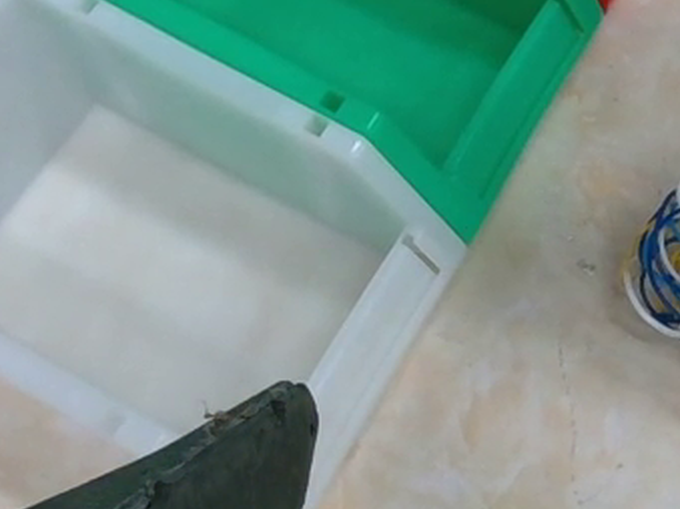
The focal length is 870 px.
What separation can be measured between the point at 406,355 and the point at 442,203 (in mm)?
67

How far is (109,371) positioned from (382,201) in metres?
0.128

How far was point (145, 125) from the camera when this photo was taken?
38.6 centimetres

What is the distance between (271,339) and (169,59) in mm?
110

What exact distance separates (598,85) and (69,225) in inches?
9.00

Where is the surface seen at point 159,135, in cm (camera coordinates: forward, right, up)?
(38.8, -7.1, 4.9)

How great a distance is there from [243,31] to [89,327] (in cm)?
14.2

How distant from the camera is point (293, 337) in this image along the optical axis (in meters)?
0.353

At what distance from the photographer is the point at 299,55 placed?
0.396m

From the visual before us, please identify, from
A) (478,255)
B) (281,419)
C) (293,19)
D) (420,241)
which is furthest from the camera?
(293,19)

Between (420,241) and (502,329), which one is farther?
(502,329)

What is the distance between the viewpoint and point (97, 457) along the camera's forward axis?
0.347 meters

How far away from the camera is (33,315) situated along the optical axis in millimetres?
368

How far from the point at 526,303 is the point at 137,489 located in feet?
0.868

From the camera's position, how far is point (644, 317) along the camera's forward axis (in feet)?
1.021

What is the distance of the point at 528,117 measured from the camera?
339 mm

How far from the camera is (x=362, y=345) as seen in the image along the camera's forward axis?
31.0cm

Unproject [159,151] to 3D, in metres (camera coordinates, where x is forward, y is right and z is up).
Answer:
(0.387, -0.071, 0.042)

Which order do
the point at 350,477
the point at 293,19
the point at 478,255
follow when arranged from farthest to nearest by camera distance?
the point at 293,19
the point at 478,255
the point at 350,477

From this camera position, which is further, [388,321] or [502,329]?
[502,329]

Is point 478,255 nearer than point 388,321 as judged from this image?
No

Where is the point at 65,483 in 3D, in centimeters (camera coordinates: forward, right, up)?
(34.6, -9.7, -8.5)

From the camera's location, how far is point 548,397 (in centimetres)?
33.5
